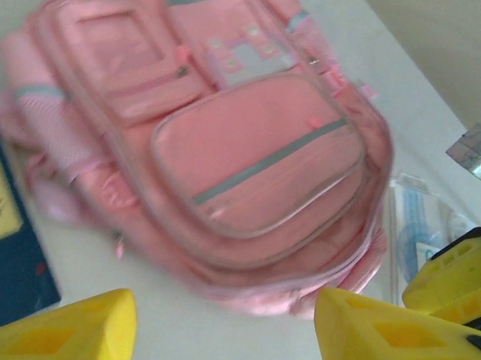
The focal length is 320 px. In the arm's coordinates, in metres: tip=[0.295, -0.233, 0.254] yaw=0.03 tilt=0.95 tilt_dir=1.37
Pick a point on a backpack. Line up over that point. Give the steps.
Backpack: at (197, 124)
Where the gripper would land: (152, 326)
Gap right in the picture ≈ 0.023 m
Gap up in the picture ≈ 0.183 m
Picture right, in the arm's axes = (cos(yaw), sin(yaw)) = (cos(0.03), sin(0.03)) = (1.000, 0.030)
Picture up, in the arm's axes = (-sin(yaw), cos(yaw)) = (-0.030, 1.000)
Move = gap right × picture right + gap up × picture up = 0.023 × (1.000, 0.030) + 0.183 × (-0.030, 1.000) = (0.018, 0.184) m
Goal = tip + move = (0.295, -0.233) + (0.018, 0.184) = (0.313, -0.049) m
Length of the move = √(0.018² + 0.184²) = 0.185 m
Lined up to begin with (within 0.02 m)? 0.185 ≥ 0.02, so no
